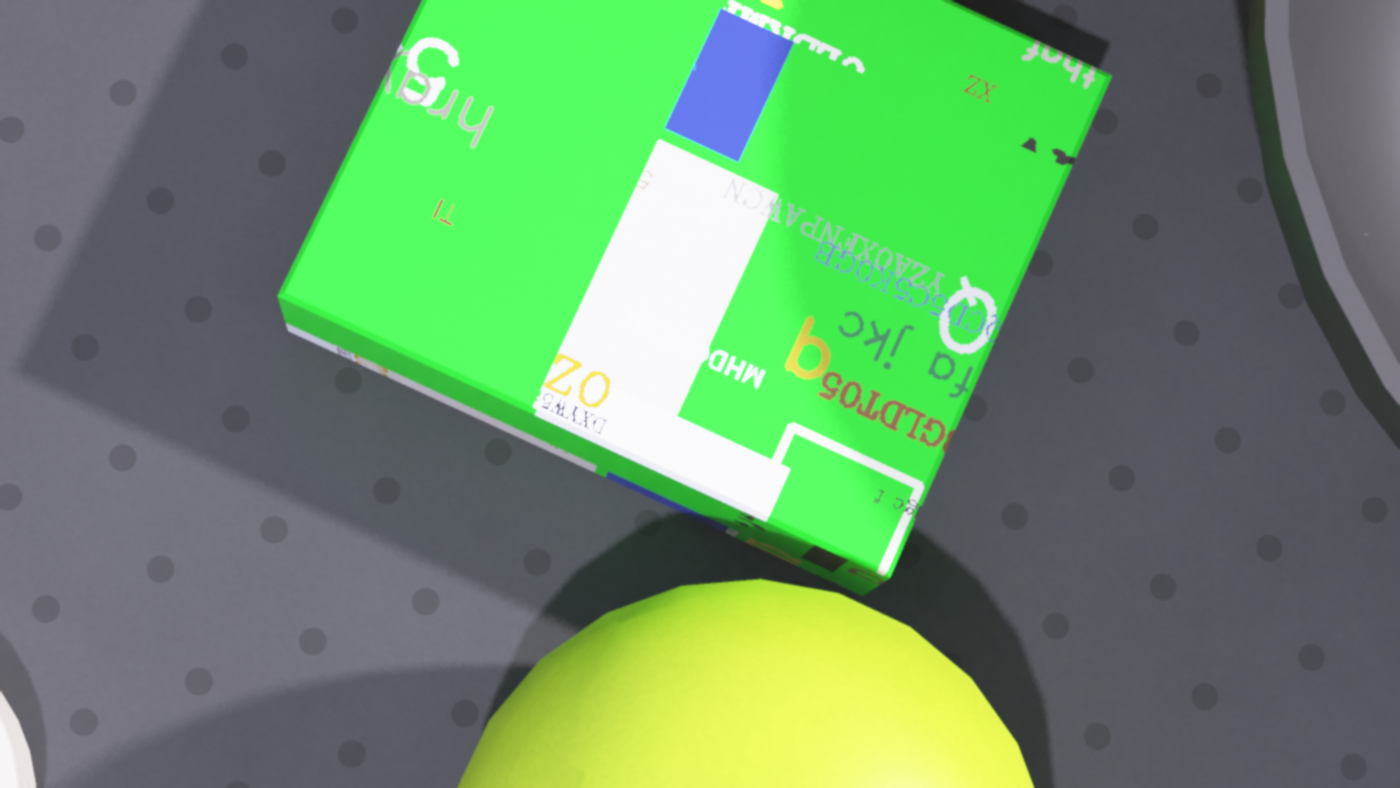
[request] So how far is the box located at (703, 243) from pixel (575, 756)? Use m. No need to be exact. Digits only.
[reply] 0.08
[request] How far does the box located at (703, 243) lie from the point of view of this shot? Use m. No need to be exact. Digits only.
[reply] 0.43
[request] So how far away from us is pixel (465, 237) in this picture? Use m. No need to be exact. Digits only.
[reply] 0.42
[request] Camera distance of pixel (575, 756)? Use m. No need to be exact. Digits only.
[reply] 0.38
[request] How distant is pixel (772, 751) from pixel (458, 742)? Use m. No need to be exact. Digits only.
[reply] 0.08
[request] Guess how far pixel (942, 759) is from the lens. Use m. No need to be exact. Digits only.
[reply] 0.38
